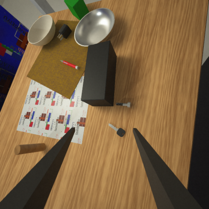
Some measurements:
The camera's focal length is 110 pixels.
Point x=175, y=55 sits 10.9in from the camera.
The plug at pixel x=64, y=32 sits 16.8in from the camera.
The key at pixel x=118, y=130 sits 11.1in from the camera.
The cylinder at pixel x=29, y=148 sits 12.2in from the camera.
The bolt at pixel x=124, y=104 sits 11.2in from the camera.
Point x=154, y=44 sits 12.1in from the camera.
